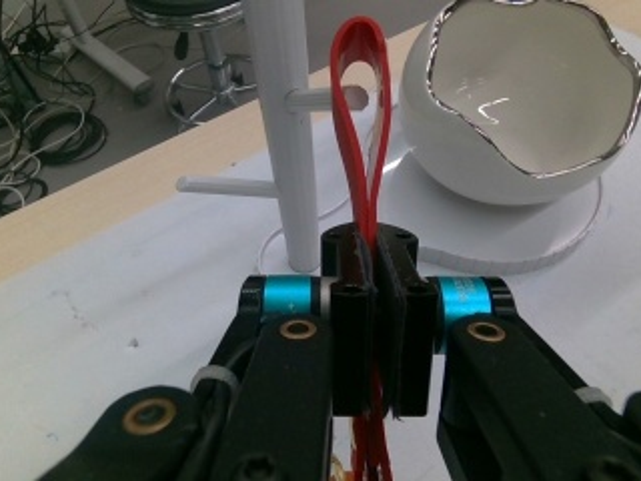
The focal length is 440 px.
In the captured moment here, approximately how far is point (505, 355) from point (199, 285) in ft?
0.77

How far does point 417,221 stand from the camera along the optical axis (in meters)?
0.28

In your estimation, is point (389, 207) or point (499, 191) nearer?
point (499, 191)

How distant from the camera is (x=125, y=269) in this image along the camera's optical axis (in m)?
0.28

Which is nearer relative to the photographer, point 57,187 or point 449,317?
point 449,317

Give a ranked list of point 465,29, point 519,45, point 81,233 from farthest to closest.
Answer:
point 81,233 > point 519,45 > point 465,29

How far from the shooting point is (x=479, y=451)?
0.07 m

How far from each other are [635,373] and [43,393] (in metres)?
0.33

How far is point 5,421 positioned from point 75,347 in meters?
0.05

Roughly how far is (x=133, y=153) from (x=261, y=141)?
3.547ft

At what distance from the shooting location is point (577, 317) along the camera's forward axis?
253 mm

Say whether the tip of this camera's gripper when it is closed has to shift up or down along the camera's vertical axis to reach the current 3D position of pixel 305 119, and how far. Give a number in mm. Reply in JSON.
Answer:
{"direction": "up", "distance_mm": 55}

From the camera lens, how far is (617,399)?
22.6 cm

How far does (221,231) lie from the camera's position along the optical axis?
299 millimetres

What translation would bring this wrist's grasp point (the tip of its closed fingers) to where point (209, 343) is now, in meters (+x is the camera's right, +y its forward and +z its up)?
(-0.075, 0.139, -0.052)

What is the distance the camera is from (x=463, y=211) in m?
0.28

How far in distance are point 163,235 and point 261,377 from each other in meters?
0.26

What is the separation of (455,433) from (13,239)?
357 mm

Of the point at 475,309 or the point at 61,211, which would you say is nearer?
the point at 475,309

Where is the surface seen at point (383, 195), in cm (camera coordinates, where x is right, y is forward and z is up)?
(4.3, 29.4, 3.0)

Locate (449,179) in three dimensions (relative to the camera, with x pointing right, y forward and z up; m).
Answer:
(0.077, 0.259, 0.037)

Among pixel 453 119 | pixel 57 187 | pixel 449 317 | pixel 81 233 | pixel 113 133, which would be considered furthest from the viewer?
pixel 113 133

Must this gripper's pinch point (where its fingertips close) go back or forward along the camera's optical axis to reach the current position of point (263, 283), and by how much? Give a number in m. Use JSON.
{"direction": "back", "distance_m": 0.025}

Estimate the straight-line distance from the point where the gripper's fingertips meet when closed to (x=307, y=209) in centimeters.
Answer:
11.0

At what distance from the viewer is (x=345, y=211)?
28.8 centimetres

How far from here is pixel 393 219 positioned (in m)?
0.28

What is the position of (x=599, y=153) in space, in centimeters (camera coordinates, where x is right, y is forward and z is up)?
(16.1, 24.7, 5.0)
